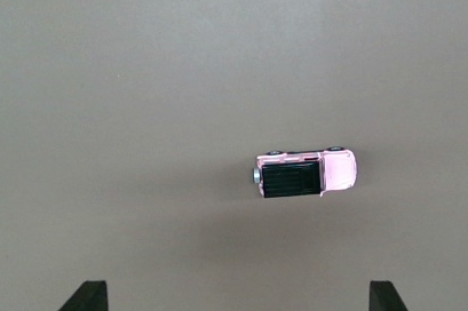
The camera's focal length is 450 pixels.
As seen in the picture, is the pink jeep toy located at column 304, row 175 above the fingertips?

Yes

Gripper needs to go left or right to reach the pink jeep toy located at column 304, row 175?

Right

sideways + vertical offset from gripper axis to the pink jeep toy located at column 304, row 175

5.5 cm right; 3.8 cm down

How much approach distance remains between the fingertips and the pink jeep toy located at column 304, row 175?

37.6 cm

